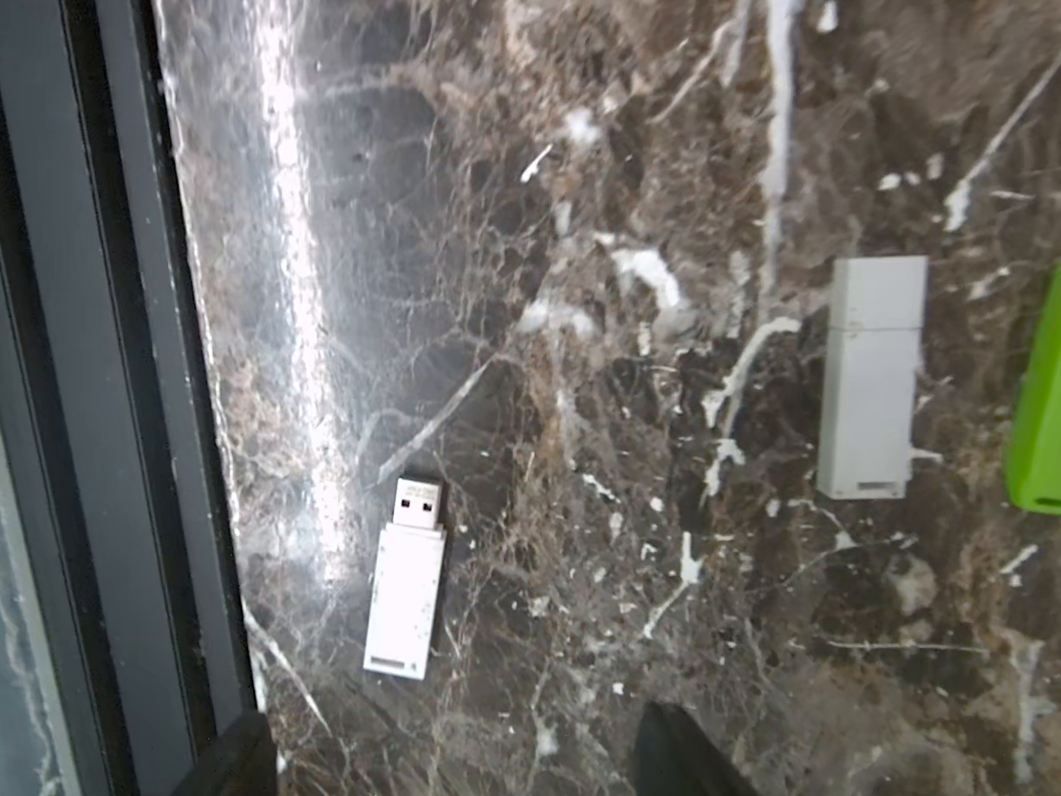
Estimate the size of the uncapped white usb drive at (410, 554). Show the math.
Actual size: about 5.6 cm
Edge pixels: (393, 675), (423, 473)
Size in the image = sqrt((423 - 393)^2 + (675 - 473)^2) = 204 px
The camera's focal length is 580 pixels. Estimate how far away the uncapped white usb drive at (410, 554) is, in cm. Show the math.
Depth = focal length * actual size / size in the image = 580 * 5.6 / 204 = 15.9 cm
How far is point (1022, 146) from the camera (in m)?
0.138
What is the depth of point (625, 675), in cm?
16.9
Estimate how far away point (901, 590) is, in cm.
16.0
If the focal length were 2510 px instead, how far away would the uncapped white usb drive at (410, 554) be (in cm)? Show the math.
Depth = focal length * actual size / size in the image = 2510 * 5.6 / 204 = 68.9 cm
